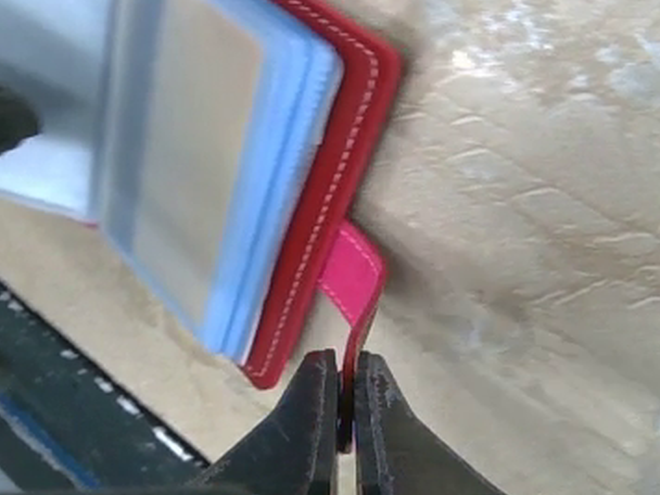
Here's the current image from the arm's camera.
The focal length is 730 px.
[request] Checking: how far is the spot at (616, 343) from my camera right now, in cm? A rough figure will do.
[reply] 15
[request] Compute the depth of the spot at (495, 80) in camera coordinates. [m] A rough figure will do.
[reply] 0.15
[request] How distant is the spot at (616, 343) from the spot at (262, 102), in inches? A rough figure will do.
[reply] 4
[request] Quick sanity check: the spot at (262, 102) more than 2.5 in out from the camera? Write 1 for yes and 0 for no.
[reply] 1
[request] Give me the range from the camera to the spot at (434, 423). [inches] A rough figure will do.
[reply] 7
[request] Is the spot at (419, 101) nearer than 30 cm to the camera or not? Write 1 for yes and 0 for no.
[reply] 1
